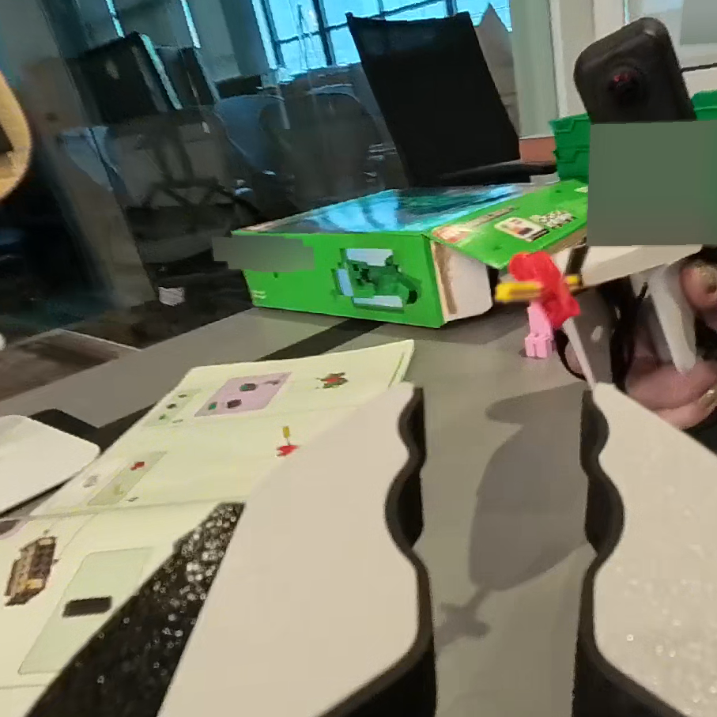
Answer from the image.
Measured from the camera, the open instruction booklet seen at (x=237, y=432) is 42 cm away.
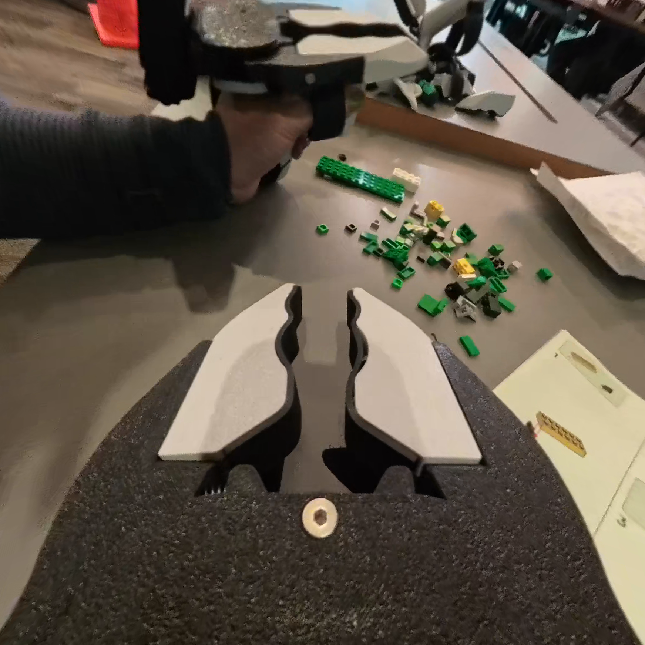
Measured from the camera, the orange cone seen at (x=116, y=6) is 160 cm away.
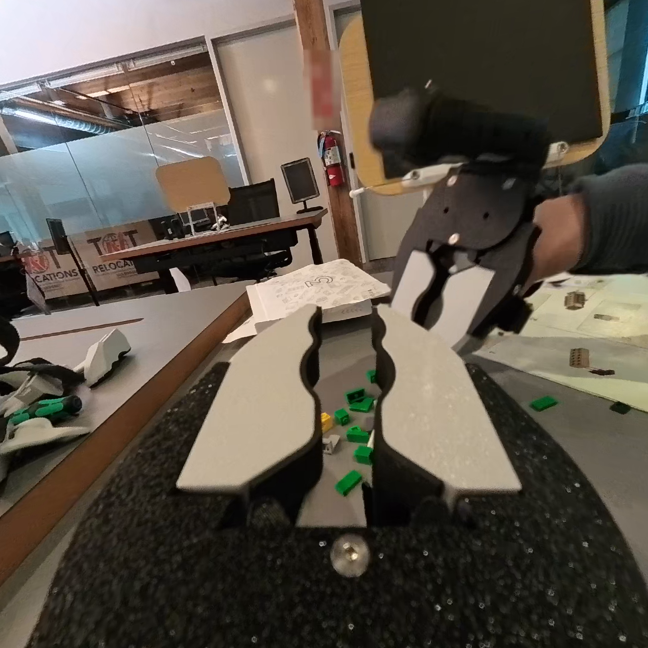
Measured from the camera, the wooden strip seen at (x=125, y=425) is 28 cm away.
